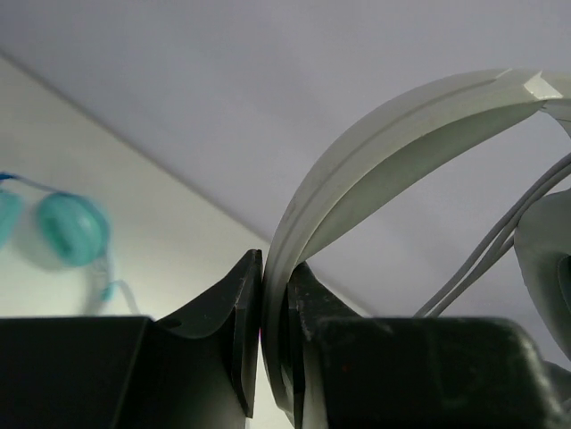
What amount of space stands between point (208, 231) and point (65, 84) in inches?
11.92

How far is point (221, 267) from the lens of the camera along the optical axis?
60.3 centimetres

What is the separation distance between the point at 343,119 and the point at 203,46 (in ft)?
0.675

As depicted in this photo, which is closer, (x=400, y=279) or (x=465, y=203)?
(x=465, y=203)

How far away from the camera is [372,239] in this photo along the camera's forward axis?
0.686m

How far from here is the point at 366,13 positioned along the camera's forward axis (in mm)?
383

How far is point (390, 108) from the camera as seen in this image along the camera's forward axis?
0.106 metres

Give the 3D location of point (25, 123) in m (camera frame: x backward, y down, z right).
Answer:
(-0.454, -0.126, -0.345)

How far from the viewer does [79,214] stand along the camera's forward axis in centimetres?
38.3

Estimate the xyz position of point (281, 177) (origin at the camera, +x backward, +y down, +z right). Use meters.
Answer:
(-0.587, -0.070, -0.011)

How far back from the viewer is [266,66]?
17.42 inches

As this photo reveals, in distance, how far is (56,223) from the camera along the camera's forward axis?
0.384m

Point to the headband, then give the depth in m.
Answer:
(393,134), 0.098 m

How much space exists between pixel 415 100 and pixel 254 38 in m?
0.372

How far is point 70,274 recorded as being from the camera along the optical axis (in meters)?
0.421

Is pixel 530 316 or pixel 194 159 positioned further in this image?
pixel 530 316

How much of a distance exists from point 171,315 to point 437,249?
2.269ft
